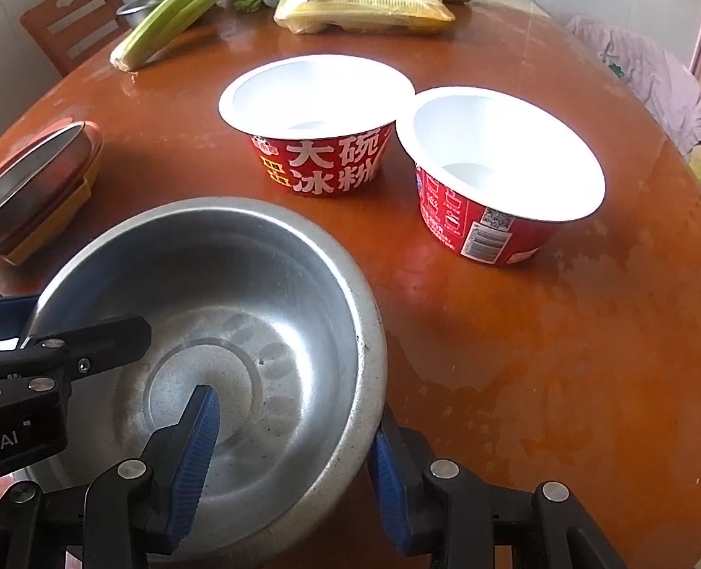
Compute the depth of the point at (584, 171) in camera coordinates. I need it in centimeters. Leave out the unit.
16.5
Of the point at (115, 190) and the point at (212, 552), is the latter farther from the camera?
No
Estimate the camera's range to the point at (476, 263). I need it in centimeters. Leave out the unit.
19.1
How far is the point at (212, 552) located from the point at (13, 180)? I need it in centimeters. Leave out the unit.
32.7
Identify whichever of the point at (13, 180) and the point at (449, 71) lies farther from the camera.
point at (449, 71)
Find the depth of the point at (503, 355). I need it in centimeters. Leave out the unit.
16.2
